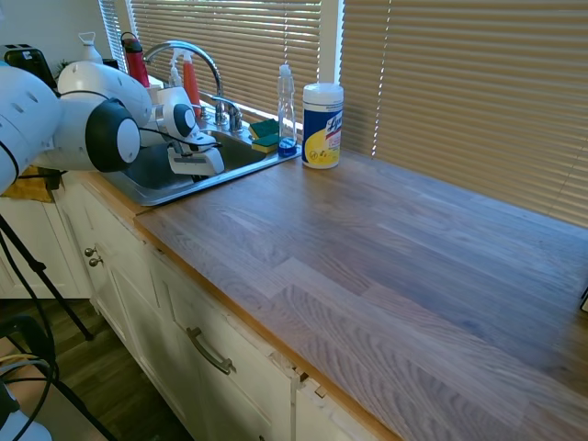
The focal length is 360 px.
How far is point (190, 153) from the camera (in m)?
1.041
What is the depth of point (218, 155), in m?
1.028
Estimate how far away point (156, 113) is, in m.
0.897
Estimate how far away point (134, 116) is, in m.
0.685
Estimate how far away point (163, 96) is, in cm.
93.9
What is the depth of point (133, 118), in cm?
68.6
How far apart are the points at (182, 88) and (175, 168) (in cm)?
25.6
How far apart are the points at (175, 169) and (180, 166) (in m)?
0.033
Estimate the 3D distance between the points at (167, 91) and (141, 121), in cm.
27.9
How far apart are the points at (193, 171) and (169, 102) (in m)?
0.226
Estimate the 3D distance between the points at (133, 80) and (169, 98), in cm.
25.5
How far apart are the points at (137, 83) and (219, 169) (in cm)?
37.5
